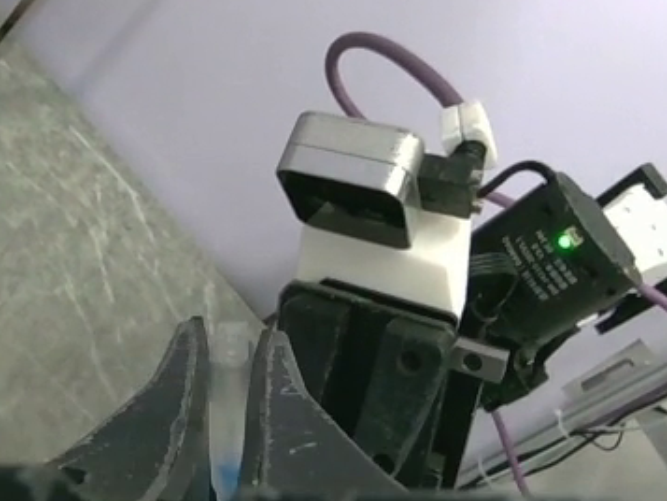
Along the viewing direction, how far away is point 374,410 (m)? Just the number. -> 0.227
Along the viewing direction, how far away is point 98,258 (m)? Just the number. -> 0.659
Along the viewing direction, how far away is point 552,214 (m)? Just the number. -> 0.292
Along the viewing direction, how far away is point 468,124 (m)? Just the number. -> 0.232
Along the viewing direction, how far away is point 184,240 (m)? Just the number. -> 0.803
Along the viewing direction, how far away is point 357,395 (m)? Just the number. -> 0.235
